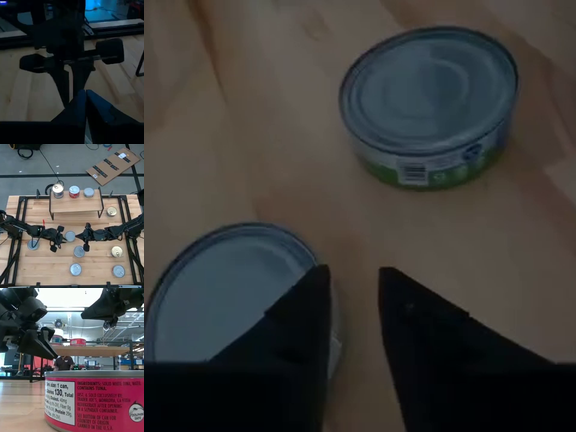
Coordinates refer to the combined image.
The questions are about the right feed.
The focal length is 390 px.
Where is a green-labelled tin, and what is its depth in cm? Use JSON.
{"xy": [431, 105], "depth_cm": 18.7}
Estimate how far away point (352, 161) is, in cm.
22.4
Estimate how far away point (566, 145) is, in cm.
19.2
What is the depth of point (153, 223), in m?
0.243
